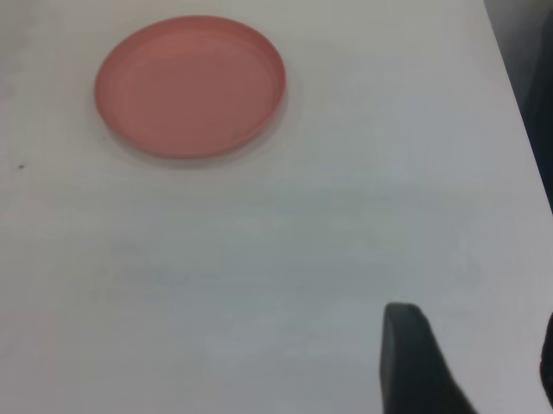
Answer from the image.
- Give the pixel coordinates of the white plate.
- No white plate in view, so I can't say.
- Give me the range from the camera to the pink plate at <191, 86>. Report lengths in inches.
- 23.0 inches
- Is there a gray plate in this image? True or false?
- false
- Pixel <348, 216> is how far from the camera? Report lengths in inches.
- 19.5 inches
